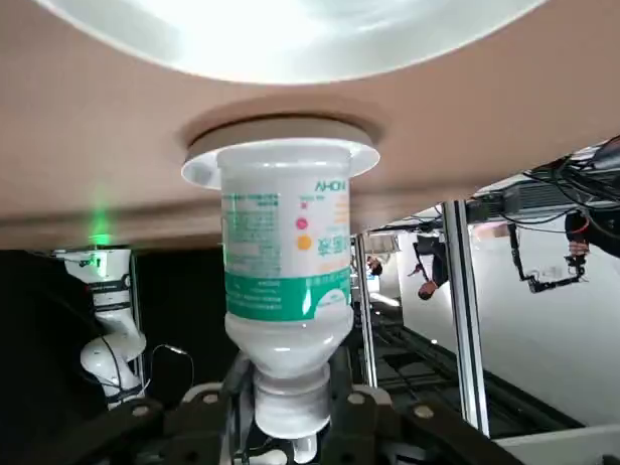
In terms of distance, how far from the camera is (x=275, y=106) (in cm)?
27.1

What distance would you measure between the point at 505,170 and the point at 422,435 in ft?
1.934

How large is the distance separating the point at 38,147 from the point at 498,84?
1.140ft

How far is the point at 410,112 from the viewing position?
12.07 inches

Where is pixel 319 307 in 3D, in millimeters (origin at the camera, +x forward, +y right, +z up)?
(124, 3, -24)

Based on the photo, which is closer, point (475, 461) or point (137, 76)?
point (475, 461)

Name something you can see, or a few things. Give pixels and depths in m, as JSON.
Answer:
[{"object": "plate", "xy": [202, 168], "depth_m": 0.381}, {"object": "hydrogen peroxide", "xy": [283, 294], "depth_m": 0.122}]

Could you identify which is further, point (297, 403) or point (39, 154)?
point (39, 154)

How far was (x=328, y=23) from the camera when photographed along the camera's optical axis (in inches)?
6.47

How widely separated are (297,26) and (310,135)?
0.131 m

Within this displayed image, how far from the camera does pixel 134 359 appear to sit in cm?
136.0

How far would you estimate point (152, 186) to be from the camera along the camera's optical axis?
48.0 cm

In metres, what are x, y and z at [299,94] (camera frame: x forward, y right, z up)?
(0.256, -0.007, 0.090)

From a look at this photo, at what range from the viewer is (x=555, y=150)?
0.495m

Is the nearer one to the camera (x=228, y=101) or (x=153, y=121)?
(x=228, y=101)

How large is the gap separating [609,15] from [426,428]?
8.82 inches

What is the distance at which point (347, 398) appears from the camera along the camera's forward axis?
0.109 m

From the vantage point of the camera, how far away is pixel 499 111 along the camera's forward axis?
12.74 inches
